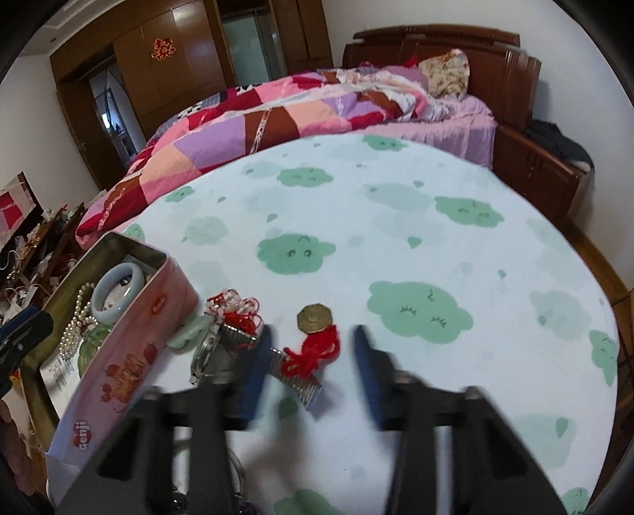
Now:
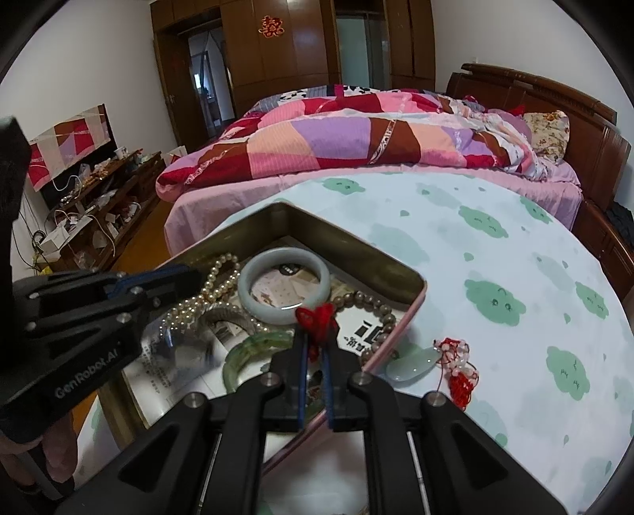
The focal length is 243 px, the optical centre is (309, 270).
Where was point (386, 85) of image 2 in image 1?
[282, 74]
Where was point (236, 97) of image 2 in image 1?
[143, 127]
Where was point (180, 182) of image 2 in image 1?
[94, 229]
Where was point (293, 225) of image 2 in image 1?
[125, 246]
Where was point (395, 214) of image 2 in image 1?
[213, 203]
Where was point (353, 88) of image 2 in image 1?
[245, 87]
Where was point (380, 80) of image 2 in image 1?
[277, 71]
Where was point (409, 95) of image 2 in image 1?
[290, 79]
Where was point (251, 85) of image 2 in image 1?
[154, 111]
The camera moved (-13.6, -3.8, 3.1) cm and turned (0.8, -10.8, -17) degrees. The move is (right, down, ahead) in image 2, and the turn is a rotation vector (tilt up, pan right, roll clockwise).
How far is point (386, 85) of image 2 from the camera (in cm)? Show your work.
Same point in image 1: (282, 74)
Lens distortion: too large to triangulate
Depth ≈ 227.7 cm
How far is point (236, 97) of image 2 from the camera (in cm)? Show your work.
Same point in image 1: (143, 127)
Lens distortion: too large to triangulate
Depth ≈ 240.9 cm
